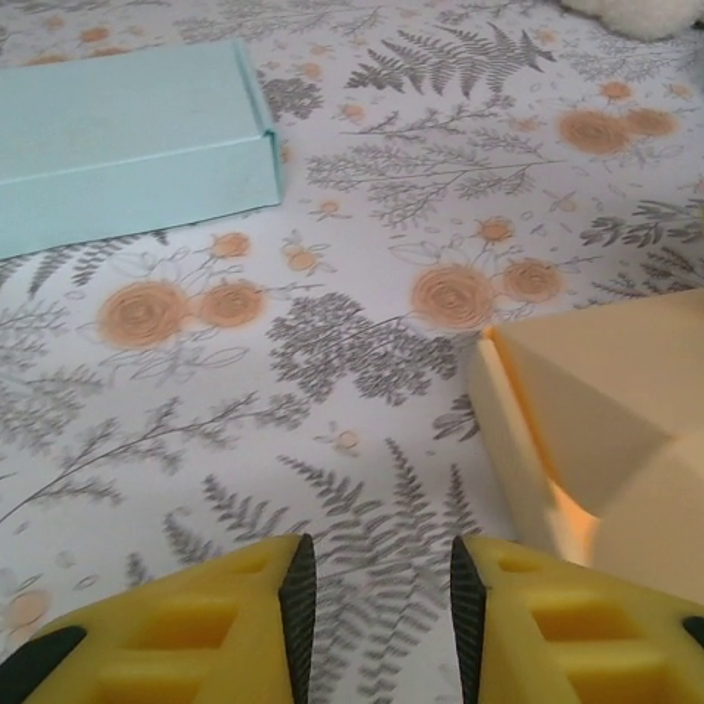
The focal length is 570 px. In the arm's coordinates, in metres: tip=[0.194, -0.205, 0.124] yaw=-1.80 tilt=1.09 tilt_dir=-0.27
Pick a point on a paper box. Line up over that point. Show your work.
Paper box: at (662, 440)
Where the gripper would land: (361, 665)
Error right in the picture ≈ 0.064 m
Error up in the picture ≈ 0.030 m
Picture right, in the arm's axes = (cos(yaw), sin(yaw)) = (cos(-1.80), sin(-1.80)) = (-0.227, -0.974)
Picture up, in the arm's axes = (-sin(yaw), cos(yaw)) = (0.974, -0.227)
Move = error right * picture right + error up * picture up = 0.064 * (-0.227, -0.974) + 0.030 * (0.974, -0.227) = (0.015, -0.069) m
Target = tip + move = (0.194, -0.205) + (0.015, -0.069) = (0.209, -0.274) m
Distance to move = sqrt(0.015^2 + (-0.069)^2) = 0.071 m
Lined up already (within 0.02 m)? 0.071 >= 0.02, so no
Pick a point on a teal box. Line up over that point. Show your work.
Teal box: at (104, 140)
Where the gripper would land: (361, 665)
Error right in the picture ≈ -0.127 m
Error up in the picture ≈ 0.219 m
Picture right, in the arm's axes = (cos(yaw), sin(yaw)) = (cos(-1.80), sin(-1.80)) = (-0.227, -0.974)
Picture up, in the arm's axes = (-sin(yaw), cos(yaw)) = (0.974, -0.227)
Move = error right * picture right + error up * picture up = -0.127 * (-0.227, -0.974) + 0.219 * (0.974, -0.227) = (0.242, 0.074) m
Target = tip + move = (0.194, -0.205) + (0.242, 0.074) = (0.436, -0.131) m
Distance to move = sqrt(0.242^2 + 0.074^2) = 0.253 m
Lined up already (within 0.02 m)? 0.253 >= 0.02, so no
